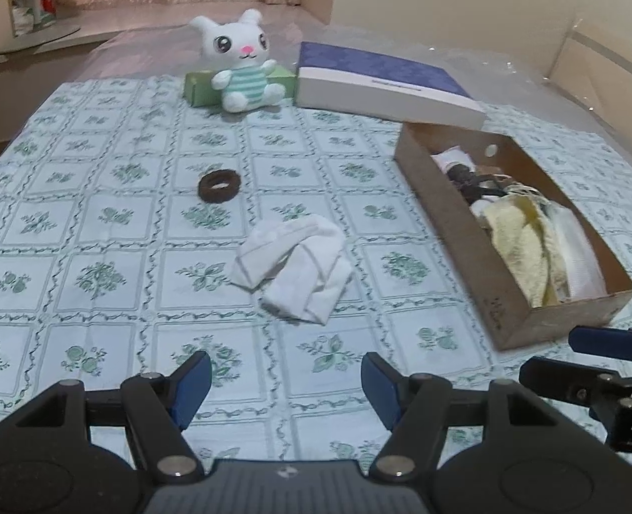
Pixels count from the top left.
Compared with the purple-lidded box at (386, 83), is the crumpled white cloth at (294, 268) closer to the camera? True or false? True
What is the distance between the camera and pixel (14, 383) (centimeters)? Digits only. 21.2
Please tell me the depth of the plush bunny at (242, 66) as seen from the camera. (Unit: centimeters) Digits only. 52.6
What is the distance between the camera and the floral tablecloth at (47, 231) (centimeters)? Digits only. 32.8
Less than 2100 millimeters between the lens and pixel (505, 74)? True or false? True
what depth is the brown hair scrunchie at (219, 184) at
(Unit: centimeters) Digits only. 40.6
